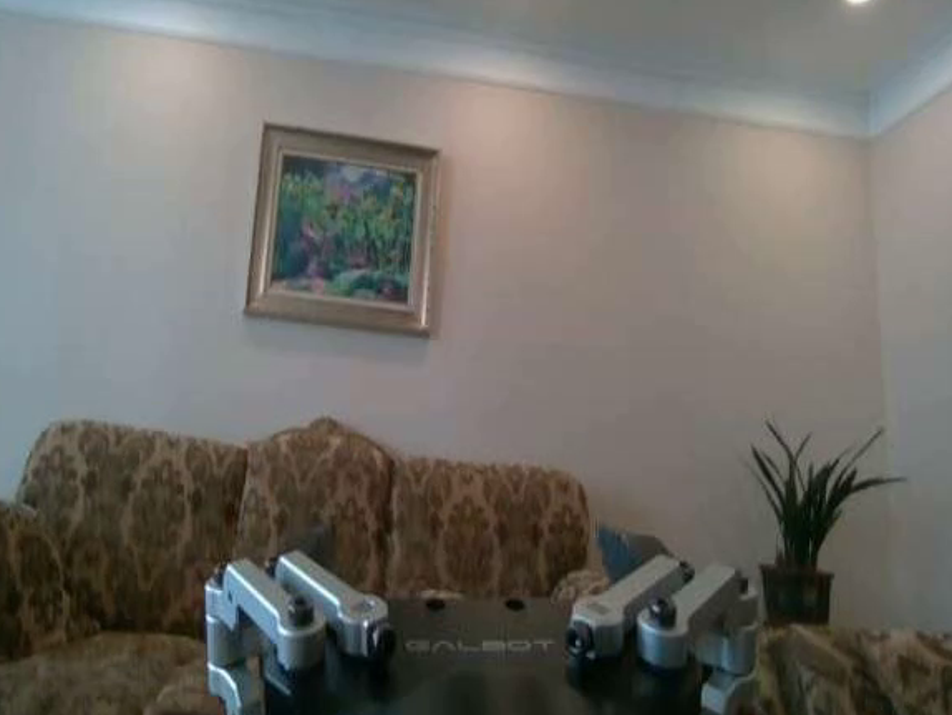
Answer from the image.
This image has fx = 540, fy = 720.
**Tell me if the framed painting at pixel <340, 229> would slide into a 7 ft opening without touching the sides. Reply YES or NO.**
YES

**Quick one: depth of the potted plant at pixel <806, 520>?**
roughly 7 ft

